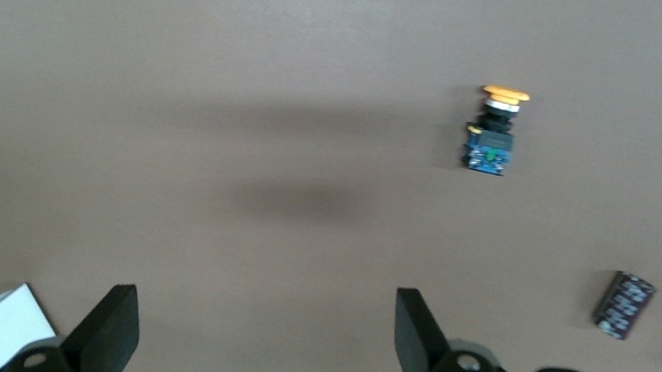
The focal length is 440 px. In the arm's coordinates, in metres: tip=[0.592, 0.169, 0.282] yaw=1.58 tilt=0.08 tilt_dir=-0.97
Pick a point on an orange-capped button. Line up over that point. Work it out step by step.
Orange-capped button: pixel (493, 131)
Spot straight below the gripper: (305, 151)
Offset right in the image ≈ 0.176 m
Offset up in the image ≈ 0.024 m
Image right, in the arm's axes = (cos(yaw), sin(yaw)) = (cos(1.58), sin(1.58)) = (-0.009, 1.000)
Image up, in the arm's axes = (-sin(yaw), cos(yaw)) = (-1.000, -0.009)
Move = offset right · image right + offset up · image up = 0.176 · (-0.009, 1.000) + 0.024 · (-1.000, -0.009) = (-0.026, 0.176) m
Target = tip + move = (0.592, 0.169) + (-0.026, 0.176) = (0.566, 0.345) m
Length of the move = √((-0.026)² + 0.176²) = 0.178 m
Lined up already (within 0.02 m)? 0.178 ≥ 0.02, so no
